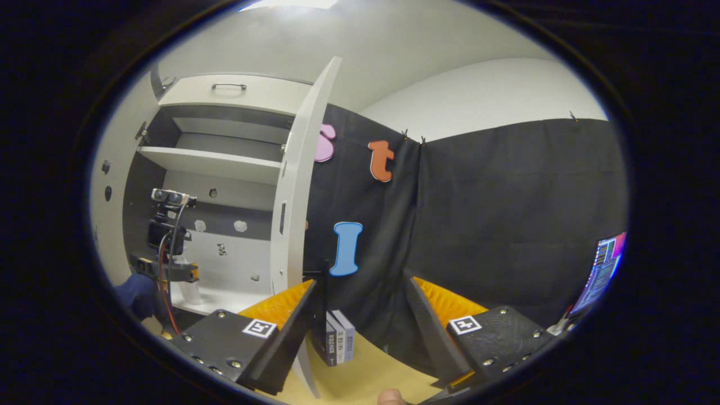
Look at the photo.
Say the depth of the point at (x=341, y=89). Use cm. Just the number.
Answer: 170.4
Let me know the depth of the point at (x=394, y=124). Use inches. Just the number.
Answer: 61.8
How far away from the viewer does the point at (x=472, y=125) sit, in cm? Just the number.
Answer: 94.8
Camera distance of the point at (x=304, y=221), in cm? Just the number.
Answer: 17.1
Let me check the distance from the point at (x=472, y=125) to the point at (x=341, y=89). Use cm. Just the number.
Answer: 156.2
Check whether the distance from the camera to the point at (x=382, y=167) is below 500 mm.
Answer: nope
